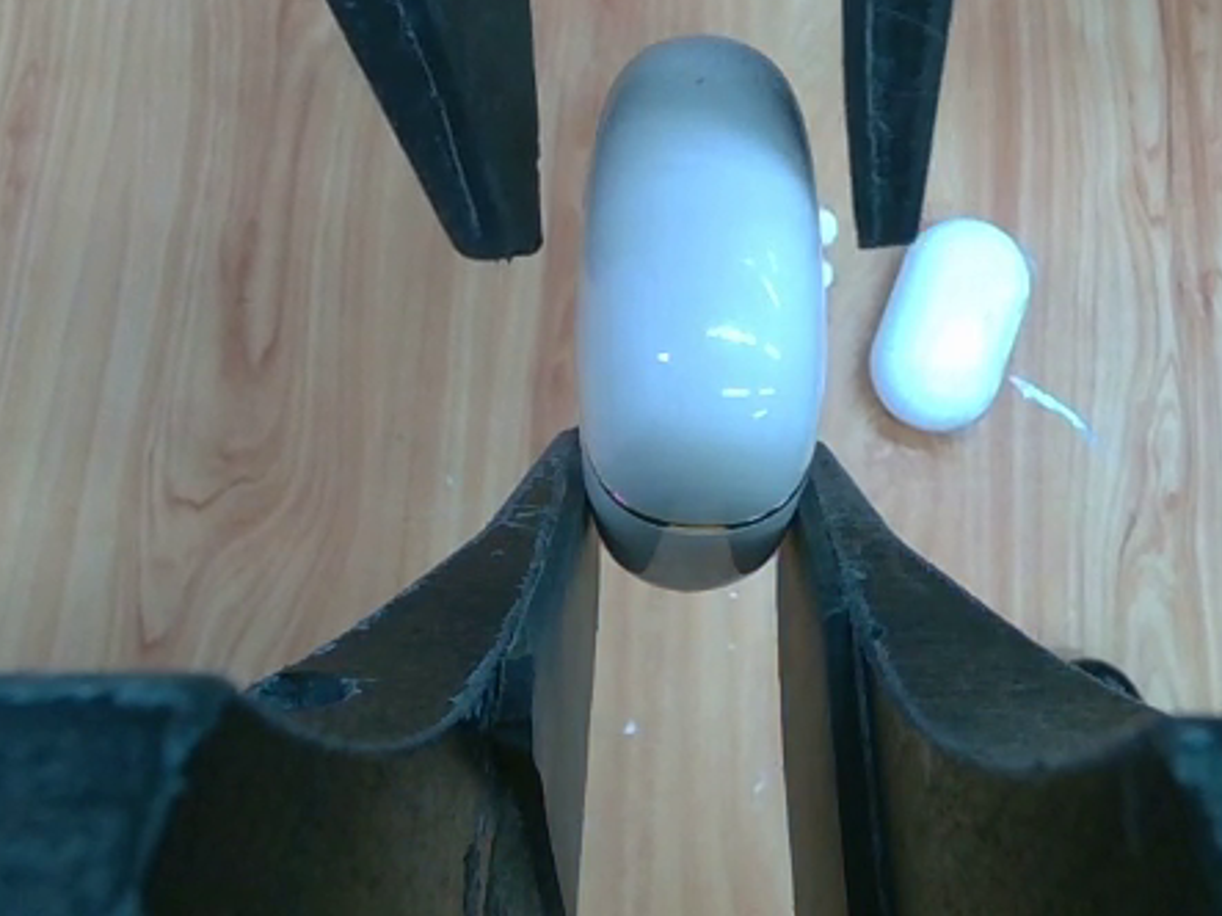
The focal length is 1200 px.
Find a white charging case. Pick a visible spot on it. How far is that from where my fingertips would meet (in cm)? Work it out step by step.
Where the fingertips would meet: pixel (694, 460), depth ≈ 14.9 cm
White charging case: pixel (704, 351), depth ≈ 10.0 cm
Forward = object depth − fingertip depth = 10.0 − 14.9 = -4.9 cm
Right of the fingertips ≈ 0.1 cm
Down from the fingertips ≈ -1.5 cm
Distance = √(forward² + right² + down²) = √((-4.9)² + 0.1² + (-1.5)²) = 5.1 cm
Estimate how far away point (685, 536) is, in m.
0.106
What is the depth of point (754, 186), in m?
0.106
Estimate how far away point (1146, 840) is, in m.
0.039
